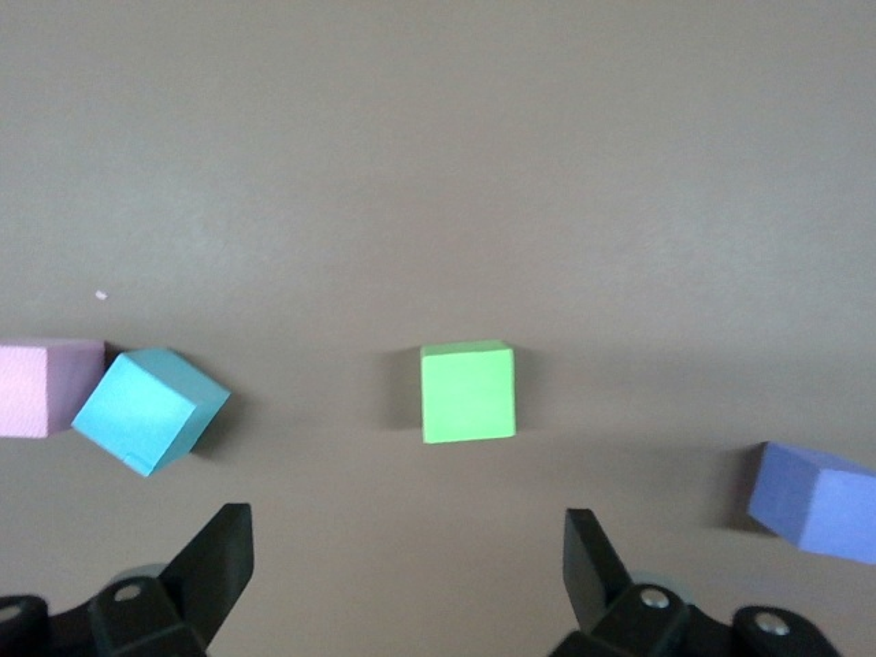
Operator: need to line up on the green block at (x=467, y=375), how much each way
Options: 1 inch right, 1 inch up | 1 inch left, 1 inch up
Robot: 1 inch right, 1 inch up
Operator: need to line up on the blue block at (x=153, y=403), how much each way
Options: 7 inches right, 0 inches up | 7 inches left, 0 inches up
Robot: 7 inches left, 0 inches up
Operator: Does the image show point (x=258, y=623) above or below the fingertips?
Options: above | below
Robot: below
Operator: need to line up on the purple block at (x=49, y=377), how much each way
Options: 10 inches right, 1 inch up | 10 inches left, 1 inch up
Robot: 10 inches left, 1 inch up
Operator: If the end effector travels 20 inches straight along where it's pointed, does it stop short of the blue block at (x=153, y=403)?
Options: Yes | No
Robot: No
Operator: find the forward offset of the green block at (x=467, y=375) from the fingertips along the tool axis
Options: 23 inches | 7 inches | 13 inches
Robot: 7 inches
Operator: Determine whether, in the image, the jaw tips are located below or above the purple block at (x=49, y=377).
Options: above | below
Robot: below
